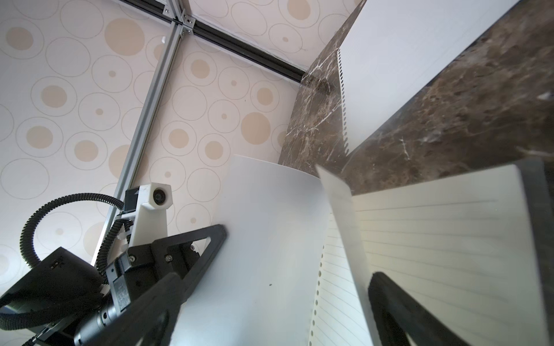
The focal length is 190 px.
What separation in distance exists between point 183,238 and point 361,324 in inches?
7.22

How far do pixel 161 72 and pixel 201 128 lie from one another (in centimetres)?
18.4

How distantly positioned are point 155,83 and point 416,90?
2.128 feet

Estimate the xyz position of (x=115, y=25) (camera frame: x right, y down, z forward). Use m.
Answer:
(-0.474, -0.405, 0.571)

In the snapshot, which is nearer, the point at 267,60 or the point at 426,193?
the point at 426,193

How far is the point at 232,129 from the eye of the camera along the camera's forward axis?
2.155ft

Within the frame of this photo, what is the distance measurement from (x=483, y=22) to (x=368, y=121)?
11.1 cm

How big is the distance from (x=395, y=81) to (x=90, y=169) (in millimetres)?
758

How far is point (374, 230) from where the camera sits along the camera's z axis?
0.176m

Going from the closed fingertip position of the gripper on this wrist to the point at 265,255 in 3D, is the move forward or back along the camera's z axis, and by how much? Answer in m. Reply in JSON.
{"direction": "forward", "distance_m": 0.112}

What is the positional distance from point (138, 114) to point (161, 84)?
11.0 centimetres

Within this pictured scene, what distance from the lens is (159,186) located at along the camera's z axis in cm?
24.8

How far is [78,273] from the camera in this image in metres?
0.203

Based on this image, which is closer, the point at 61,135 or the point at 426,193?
the point at 426,193

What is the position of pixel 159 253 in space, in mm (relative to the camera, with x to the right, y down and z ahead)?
(-119, 78, 199)

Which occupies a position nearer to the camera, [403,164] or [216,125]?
[403,164]

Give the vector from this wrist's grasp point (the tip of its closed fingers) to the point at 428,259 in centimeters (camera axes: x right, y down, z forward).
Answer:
(10.1, 0.4, 3.3)

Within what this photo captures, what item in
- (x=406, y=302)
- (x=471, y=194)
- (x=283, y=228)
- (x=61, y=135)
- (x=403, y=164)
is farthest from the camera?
(x=61, y=135)

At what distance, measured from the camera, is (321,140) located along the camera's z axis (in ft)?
1.153

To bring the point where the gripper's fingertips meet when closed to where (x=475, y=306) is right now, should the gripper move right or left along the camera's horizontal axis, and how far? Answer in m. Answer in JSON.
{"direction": "right", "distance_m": 0.104}

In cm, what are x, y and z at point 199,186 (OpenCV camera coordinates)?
(-24.8, 4.6, 63.3)

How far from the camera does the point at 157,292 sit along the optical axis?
78 millimetres

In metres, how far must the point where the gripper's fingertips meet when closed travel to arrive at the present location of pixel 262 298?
0.131

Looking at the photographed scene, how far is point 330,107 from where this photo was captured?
1.165 ft

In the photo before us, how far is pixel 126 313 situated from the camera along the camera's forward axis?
68 millimetres

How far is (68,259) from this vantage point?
203mm

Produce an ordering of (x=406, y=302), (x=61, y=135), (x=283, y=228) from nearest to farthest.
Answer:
(x=406, y=302), (x=283, y=228), (x=61, y=135)
